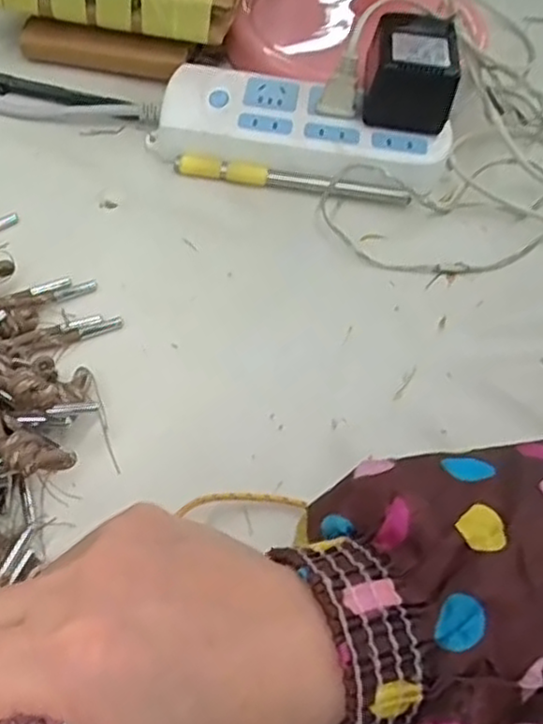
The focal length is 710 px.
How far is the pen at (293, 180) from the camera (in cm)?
45.5
